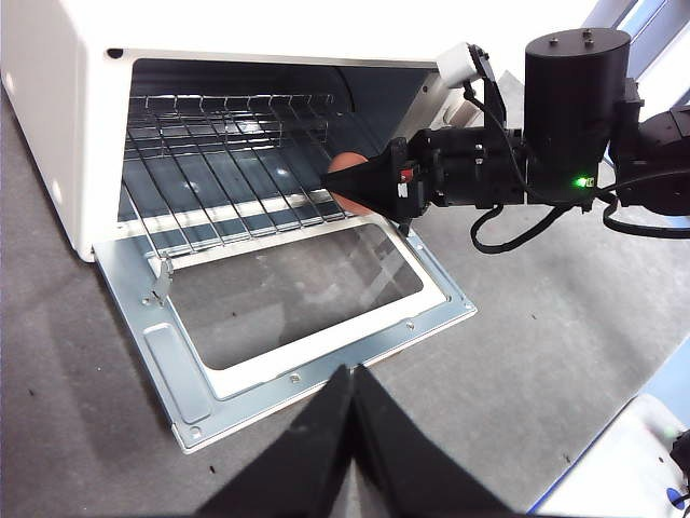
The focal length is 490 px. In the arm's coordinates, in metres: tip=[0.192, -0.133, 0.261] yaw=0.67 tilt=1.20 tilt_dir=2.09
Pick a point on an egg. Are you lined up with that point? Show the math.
Egg: pixel (345, 164)
Going straight down, the gripper lands: below the picture
Error right in the picture ≈ 0.042 m
Error up in the picture ≈ 0.312 m
Picture right, in the arm's axes = (cos(yaw), sin(yaw)) = (cos(0.67), sin(0.67)) = (0.784, 0.621)
Picture up, in the arm's axes = (-sin(yaw), cos(yaw)) = (-0.621, 0.784)
Move = error right × picture right + error up × picture up = 0.042 × (0.784, 0.621) + 0.312 × (-0.621, 0.784) = (-0.161, 0.271) m
Goal = tip + move = (0.192, -0.133) + (-0.161, 0.271) = (0.031, 0.138) m
Distance to move = √((-0.161)² + 0.271²) = 0.315 m
Lined up (within 0.02 m)? 0.315 ≥ 0.02, so no
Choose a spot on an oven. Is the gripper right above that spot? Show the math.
Oven: pixel (77, 97)
Going straight down, the gripper lands: below the picture
Error right in the picture ≈ -0.135 m
Error up in the picture ≈ 0.184 m
Picture right, in the arm's axes = (cos(yaw), sin(yaw)) = (cos(0.67), sin(0.67)) = (0.784, 0.621)
Picture up, in the arm's axes = (-sin(yaw), cos(yaw)) = (-0.621, 0.784)
Move = error right × picture right + error up × picture up = -0.135 × (0.784, 0.621) + 0.184 × (-0.621, 0.784) = (-0.220, 0.060) m
Goal = tip + move = (0.192, -0.133) + (-0.220, 0.060) = (-0.028, -0.073) m
Distance to move = √((-0.220)² + 0.060²) = 0.228 m
Lined up (within 0.02 m)? 0.228 ≥ 0.02, so no
